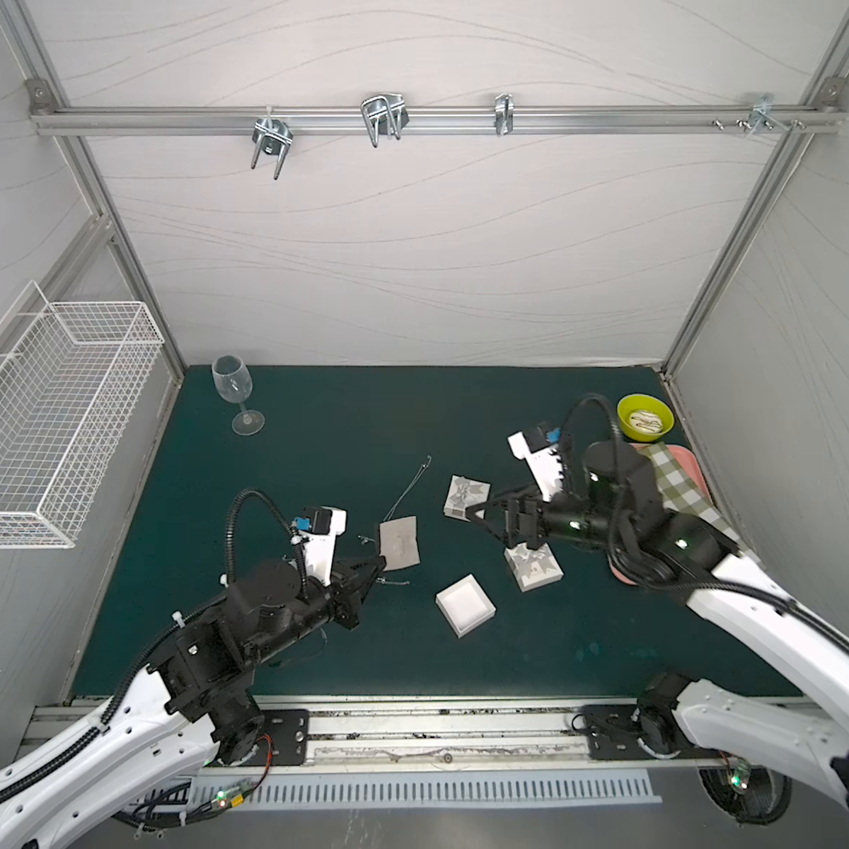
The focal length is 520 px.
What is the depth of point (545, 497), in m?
0.634
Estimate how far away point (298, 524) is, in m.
0.618
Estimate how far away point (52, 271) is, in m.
0.824
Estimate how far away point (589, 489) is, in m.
0.573
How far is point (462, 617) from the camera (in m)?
0.868
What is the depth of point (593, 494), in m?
0.570
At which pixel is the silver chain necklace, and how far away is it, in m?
(398, 502), 1.012 m
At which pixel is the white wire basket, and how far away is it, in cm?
(20, 446), 70.1 cm
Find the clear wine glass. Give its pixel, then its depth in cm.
(231, 375), 98.8 cm
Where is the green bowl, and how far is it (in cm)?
(642, 418), 110.7 cm
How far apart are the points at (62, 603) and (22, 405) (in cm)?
34.4
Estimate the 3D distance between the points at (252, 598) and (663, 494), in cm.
82.8
